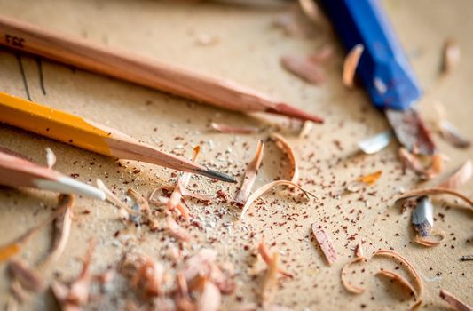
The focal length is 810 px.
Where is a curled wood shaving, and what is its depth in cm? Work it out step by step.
Pixel: (268, 188)
Edges: (243, 206), (298, 185)
Size in the image = sqrt((298 - 243)**2 + (206 - 185)**2) = 59 px
Physical size ~ 1.2 cm
Distance from the camera = focal length * physical size / size in the image = 810 * 1.2 / 59 = 16.5 cm
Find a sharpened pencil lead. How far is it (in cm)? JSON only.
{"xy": [216, 175], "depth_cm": 16.4}
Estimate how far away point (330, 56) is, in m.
0.212
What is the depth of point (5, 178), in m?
0.157
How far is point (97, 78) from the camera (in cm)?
18.9
